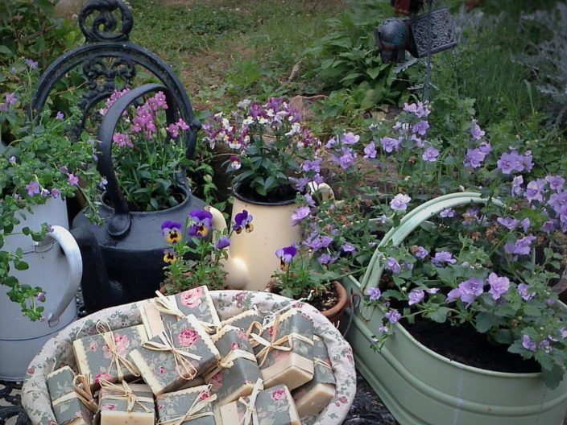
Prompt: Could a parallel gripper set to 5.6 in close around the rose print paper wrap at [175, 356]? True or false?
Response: true

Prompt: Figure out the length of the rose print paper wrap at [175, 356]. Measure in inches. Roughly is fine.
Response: 3

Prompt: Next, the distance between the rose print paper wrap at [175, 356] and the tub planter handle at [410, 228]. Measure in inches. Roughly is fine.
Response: 12

